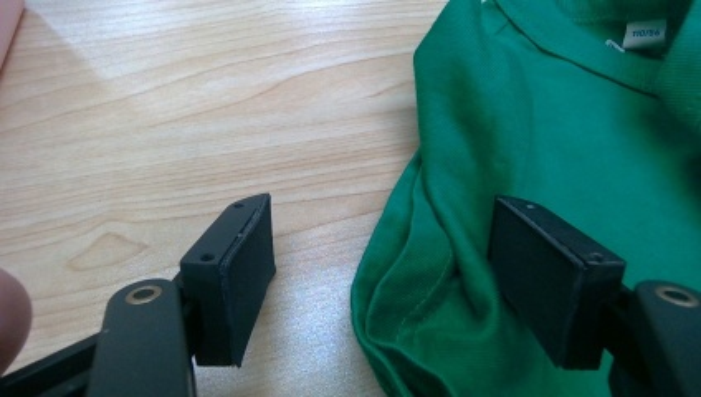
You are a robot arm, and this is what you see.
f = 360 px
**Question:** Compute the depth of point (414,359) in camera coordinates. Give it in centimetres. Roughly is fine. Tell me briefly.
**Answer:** 8 centimetres from the camera.

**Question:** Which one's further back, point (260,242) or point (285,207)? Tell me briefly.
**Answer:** Point (285,207) sits farther back.

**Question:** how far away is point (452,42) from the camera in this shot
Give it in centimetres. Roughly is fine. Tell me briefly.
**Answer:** Depth: 11 centimetres.

